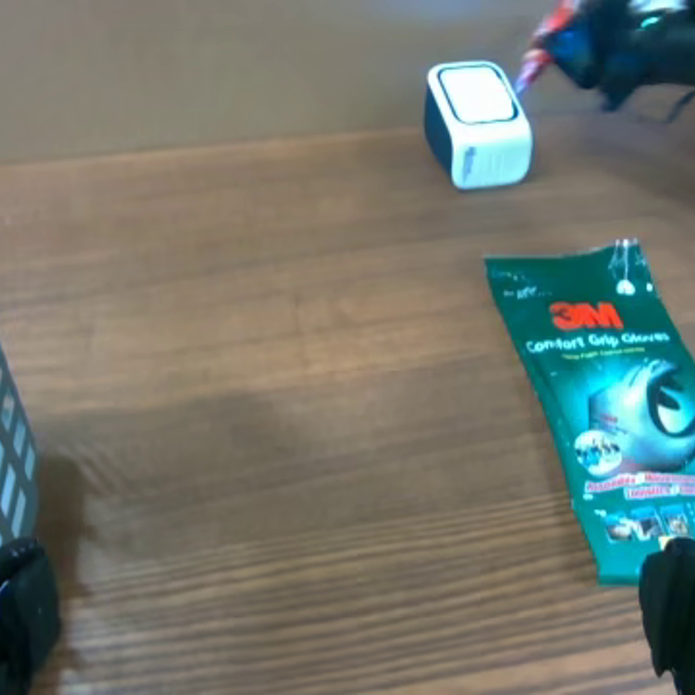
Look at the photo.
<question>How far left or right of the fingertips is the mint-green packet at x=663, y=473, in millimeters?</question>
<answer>About 192 mm right, I think.</answer>
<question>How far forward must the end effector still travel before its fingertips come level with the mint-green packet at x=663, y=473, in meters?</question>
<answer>Looks like 0.250 m.</answer>
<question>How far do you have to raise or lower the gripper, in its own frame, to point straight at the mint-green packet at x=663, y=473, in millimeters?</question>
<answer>Shift 173 mm down.</answer>
